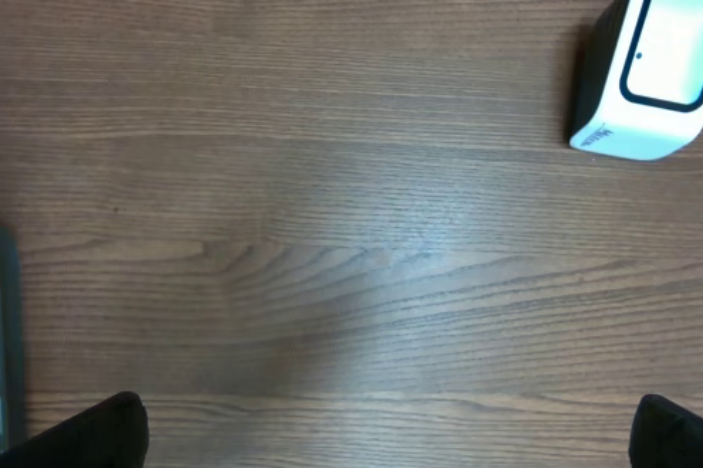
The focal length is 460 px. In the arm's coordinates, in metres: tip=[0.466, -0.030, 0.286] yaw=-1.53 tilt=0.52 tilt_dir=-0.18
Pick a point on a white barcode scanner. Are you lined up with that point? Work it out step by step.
White barcode scanner: at (662, 40)
Where the gripper would land: (336, 314)
Offset right in the picture ≈ 0.233 m
Offset up in the picture ≈ 0.209 m
Picture right, in the arm's axes = (cos(yaw), sin(yaw)) = (cos(-1.53), sin(-1.53)) = (0.041, -0.999)
Picture up, in the arm's axes = (-sin(yaw), cos(yaw)) = (0.999, 0.041)
Move = offset right × picture right + offset up × picture up = 0.233 × (0.041, -0.999) + 0.209 × (0.999, 0.041) = (0.218, -0.224) m
Goal = tip + move = (0.466, -0.030) + (0.218, -0.224) = (0.684, -0.254) m
Distance to move = √(0.218² + (-0.224)²) = 0.313 m
Lined up (within 0.02 m)? 0.313 ≥ 0.02, so no
